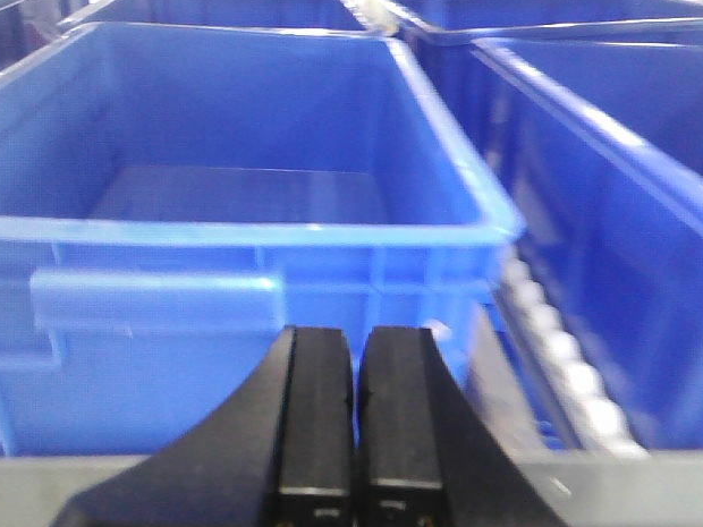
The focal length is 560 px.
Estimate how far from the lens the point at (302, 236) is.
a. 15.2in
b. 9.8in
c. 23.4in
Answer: b. 9.8in
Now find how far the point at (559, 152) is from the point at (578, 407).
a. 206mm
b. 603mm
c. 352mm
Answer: a. 206mm
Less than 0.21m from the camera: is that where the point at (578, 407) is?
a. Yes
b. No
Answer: b. No
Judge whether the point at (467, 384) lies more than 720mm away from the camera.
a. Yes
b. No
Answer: b. No
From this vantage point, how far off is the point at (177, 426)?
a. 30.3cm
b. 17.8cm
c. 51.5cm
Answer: a. 30.3cm
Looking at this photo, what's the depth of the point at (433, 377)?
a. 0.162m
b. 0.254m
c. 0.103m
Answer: c. 0.103m
